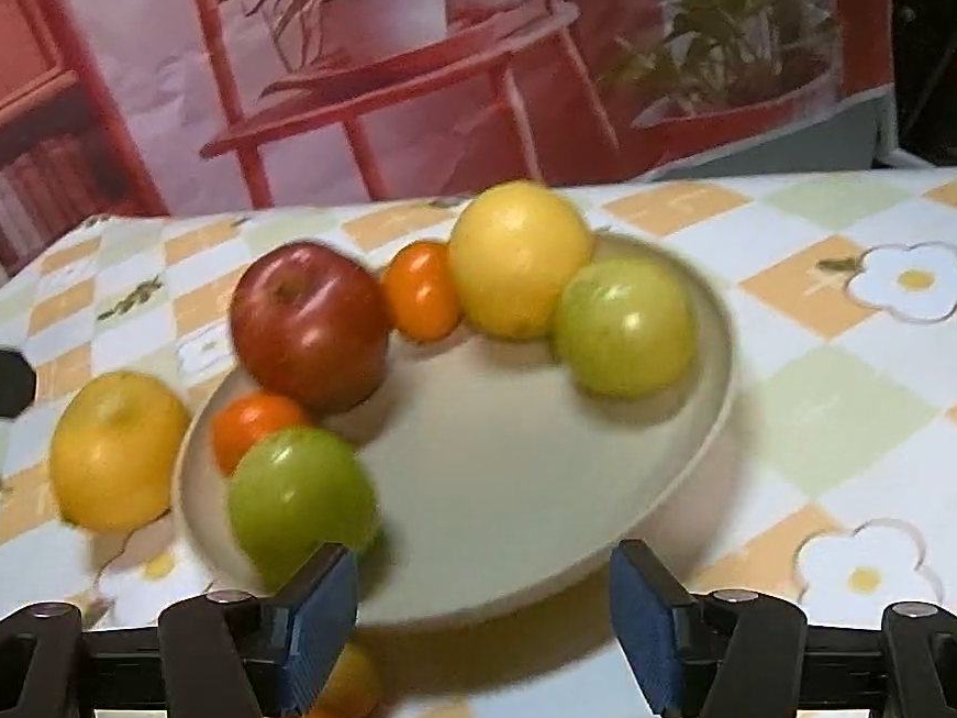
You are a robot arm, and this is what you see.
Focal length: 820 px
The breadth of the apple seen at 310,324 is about 0.063 m.
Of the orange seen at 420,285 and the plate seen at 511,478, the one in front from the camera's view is the plate.
